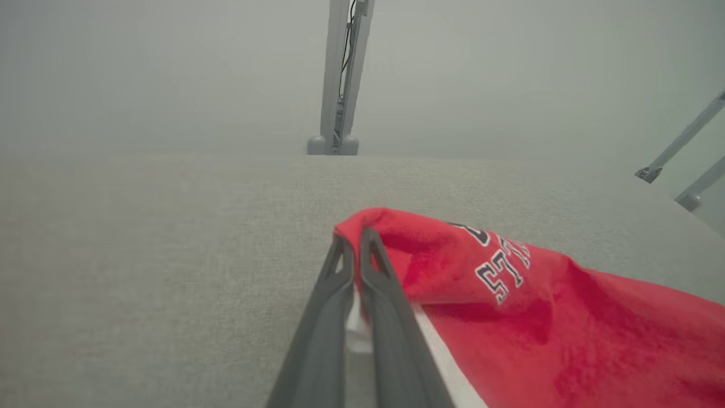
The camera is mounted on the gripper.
- camera to the point at (568, 19) distance pls
(Unit: m)
- around 0.515 meters
- Estimate depth: the point at (534, 145). (Unit: m)
- around 0.740 meters
- Range to the point at (190, 259) in m?
- around 0.194 meters
- What's the z-distance of the point at (207, 296) from the camera in m?
- around 0.177 meters
- distance from camera to the point at (243, 112) in m?
- around 0.531 meters
- checking depth order, the point at (340, 31) or the point at (224, 357) nearer the camera?
- the point at (224, 357)
- Distance between the point at (568, 19) and the point at (190, 259) please
(Unit: m)
- around 0.744 meters
- What is the Euclidean distance between the point at (243, 112) and the point at (534, 145) in m?
- around 0.727 meters
